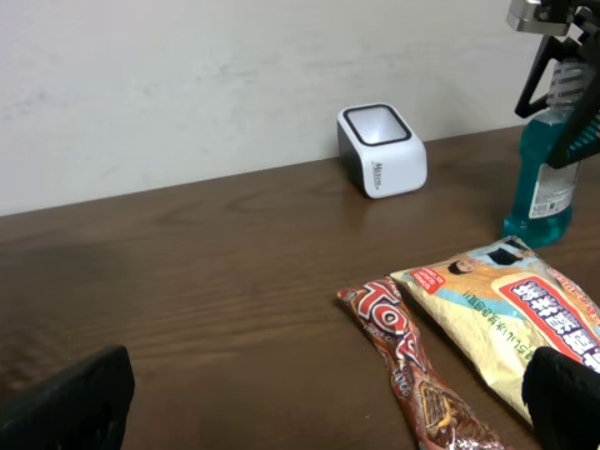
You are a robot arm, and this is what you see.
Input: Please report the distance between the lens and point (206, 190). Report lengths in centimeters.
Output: 58.1 centimeters
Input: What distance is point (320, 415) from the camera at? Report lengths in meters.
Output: 0.268 meters
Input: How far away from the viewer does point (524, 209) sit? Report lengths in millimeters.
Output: 381 millimeters
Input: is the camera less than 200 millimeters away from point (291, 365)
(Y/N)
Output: N
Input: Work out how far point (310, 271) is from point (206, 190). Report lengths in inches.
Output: 9.7 inches
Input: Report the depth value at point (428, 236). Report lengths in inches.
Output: 17.0 inches
